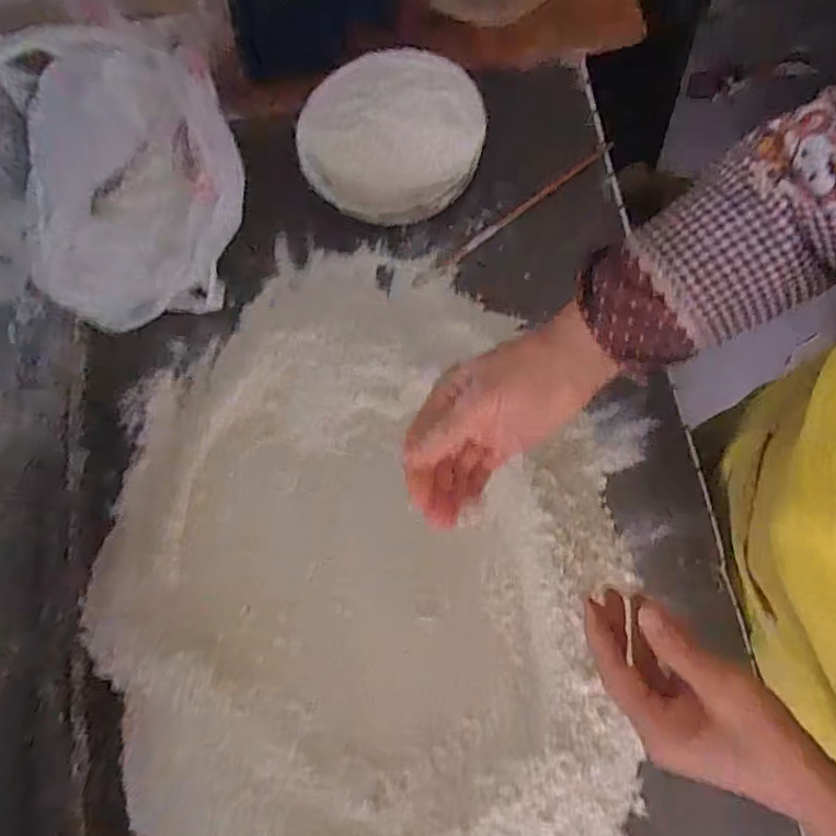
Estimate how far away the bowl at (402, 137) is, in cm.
64.6
